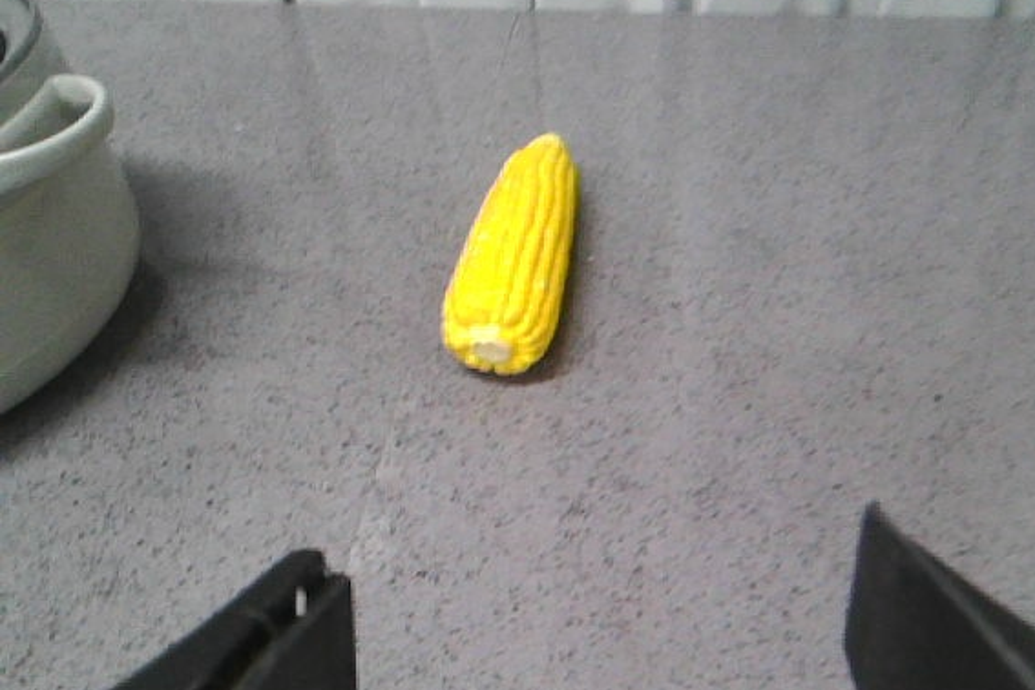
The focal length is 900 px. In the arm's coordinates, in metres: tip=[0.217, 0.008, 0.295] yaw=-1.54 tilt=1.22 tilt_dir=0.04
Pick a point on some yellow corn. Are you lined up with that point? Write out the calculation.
Yellow corn: at (504, 291)
Going straight down, the gripper lands: below the picture
Offset right in the picture ~ -0.043 m
Offset up in the picture ~ 0.243 m
Picture right, in the arm's axes = (cos(yaw), sin(yaw)) = (cos(-1.54), sin(-1.54)) = (0.031, -1.000)
Picture up, in the arm's axes = (-sin(yaw), cos(yaw)) = (1.000, 0.031)
Move = offset right * picture right + offset up * picture up = -0.043 * (0.031, -1.000) + 0.243 * (1.000, 0.031) = (0.242, 0.051) m
Target = tip + move = (0.217, 0.008) + (0.242, 0.051) = (0.459, 0.059) m
Length of the move = sqrt(0.242**2 + 0.051**2) = 0.247 m
Lined up (within 0.02 m)? 0.247 >= 0.02, so no
